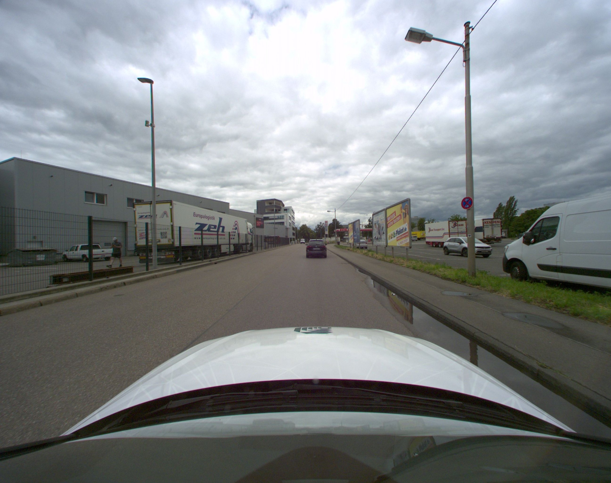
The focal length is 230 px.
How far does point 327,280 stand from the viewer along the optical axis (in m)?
8.72

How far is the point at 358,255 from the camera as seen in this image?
19863 millimetres

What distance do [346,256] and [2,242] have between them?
17461mm

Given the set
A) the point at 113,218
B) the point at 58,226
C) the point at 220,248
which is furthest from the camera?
the point at 113,218

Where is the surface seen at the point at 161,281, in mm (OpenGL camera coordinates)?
(-5741, -1578, -8839)

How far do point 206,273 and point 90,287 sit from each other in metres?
4.24

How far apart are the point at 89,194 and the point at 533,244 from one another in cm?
3893

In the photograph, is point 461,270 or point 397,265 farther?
point 397,265

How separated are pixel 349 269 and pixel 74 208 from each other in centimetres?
3149

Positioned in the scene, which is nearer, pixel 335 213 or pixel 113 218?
pixel 113 218

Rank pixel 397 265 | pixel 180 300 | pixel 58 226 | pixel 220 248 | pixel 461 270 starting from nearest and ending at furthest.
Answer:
pixel 180 300
pixel 461 270
pixel 397 265
pixel 220 248
pixel 58 226

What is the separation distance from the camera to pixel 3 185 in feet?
73.8

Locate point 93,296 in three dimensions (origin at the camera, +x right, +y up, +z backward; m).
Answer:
(-6.09, -1.56, -6.45)

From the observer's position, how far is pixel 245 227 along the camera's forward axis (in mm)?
27169

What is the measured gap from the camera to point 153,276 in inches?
373

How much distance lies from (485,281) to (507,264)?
2647 mm

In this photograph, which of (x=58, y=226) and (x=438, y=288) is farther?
(x=58, y=226)

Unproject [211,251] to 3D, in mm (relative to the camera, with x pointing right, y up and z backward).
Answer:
(-8211, -890, -19052)

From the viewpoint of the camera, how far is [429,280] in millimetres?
7469

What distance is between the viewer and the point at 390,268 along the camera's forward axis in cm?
1084

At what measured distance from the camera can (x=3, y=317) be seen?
4692 mm

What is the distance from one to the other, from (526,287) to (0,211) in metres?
42.5

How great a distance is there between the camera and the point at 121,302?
581cm
